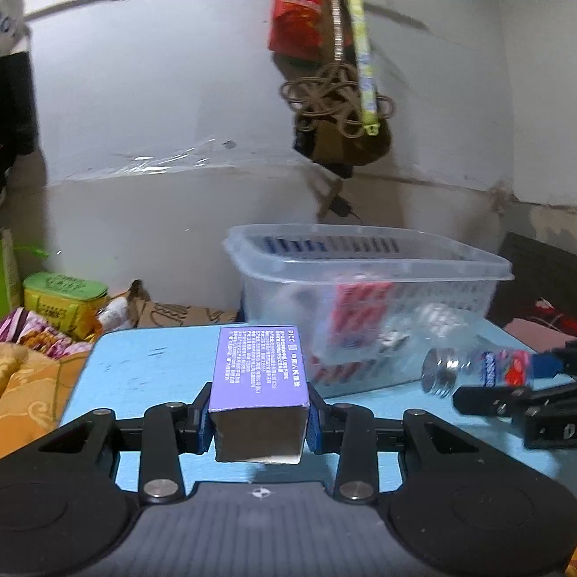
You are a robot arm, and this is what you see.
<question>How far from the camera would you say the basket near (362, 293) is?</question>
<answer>Its depth is about 23.7 centimeters.</answer>
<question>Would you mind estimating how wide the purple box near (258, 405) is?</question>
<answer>Close to 3.6 centimeters.</answer>
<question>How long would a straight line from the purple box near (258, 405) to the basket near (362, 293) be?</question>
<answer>That's roughly 15.3 centimeters.</answer>
